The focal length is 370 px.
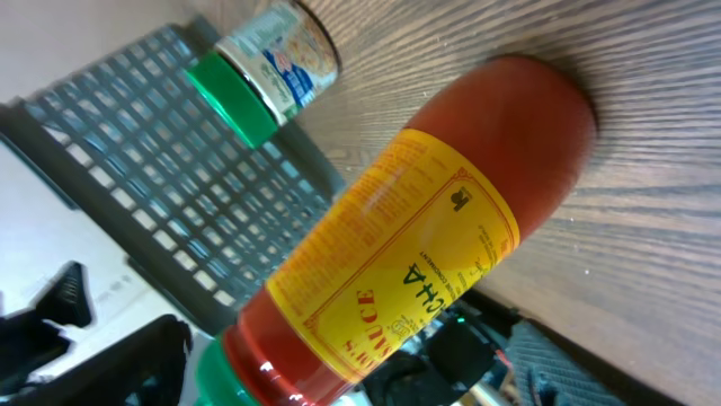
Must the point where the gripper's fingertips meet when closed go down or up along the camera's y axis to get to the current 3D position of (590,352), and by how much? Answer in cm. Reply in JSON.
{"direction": "down", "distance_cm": 8.1}

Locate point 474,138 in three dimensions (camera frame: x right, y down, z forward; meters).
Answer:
(0.035, -0.019, 0.109)

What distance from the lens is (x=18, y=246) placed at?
2.256 feet

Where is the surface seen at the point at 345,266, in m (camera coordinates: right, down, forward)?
(-0.003, 0.019, 0.106)

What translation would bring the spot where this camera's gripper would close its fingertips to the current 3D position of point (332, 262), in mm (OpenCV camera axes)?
(-7, -17, 12)

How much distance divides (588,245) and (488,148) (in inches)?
4.47

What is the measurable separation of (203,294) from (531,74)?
47.1cm

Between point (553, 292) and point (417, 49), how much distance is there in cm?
19.1

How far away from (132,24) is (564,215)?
2.919 feet

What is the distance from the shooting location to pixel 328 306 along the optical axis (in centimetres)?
10.4

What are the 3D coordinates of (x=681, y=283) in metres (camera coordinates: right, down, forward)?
(0.136, 0.034, 0.151)

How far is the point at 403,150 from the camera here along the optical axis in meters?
0.116

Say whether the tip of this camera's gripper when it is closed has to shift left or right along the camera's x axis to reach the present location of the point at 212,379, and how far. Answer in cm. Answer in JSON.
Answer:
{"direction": "left", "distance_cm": 4.3}

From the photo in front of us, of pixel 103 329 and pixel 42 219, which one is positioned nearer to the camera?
pixel 42 219

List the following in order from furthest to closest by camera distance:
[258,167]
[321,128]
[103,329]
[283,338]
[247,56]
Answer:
[103,329]
[258,167]
[321,128]
[247,56]
[283,338]

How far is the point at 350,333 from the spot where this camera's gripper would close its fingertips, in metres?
0.010

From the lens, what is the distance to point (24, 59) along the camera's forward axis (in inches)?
26.88

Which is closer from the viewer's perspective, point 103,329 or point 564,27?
point 564,27

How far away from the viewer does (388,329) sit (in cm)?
10.8

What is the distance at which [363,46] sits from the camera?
216 millimetres

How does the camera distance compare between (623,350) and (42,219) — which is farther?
(42,219)

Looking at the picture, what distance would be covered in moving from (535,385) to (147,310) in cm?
89.2

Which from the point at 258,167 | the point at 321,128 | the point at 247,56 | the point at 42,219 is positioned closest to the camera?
the point at 247,56

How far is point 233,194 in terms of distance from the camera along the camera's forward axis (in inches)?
19.65

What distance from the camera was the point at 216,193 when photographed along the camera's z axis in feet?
1.613

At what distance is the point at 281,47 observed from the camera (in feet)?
0.746

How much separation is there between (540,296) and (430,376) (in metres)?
0.163
